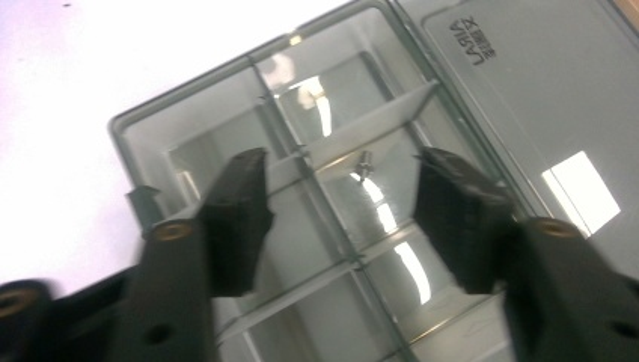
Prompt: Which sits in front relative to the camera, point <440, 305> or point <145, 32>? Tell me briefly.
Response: Should be point <440, 305>.

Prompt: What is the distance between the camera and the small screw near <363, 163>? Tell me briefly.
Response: It's roughly 17.0 centimetres from the lens.

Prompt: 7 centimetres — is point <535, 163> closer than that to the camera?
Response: nope

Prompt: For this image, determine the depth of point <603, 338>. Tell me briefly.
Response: Approximately 4.7 centimetres.

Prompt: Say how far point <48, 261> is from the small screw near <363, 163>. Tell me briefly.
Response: It's about 16.9 centimetres.

